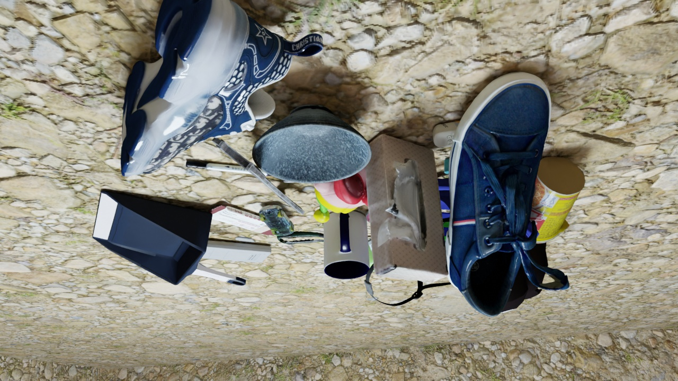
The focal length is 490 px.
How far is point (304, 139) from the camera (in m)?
0.542
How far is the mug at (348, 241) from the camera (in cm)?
83.8
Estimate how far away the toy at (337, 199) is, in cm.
68.7
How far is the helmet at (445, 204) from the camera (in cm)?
71.0
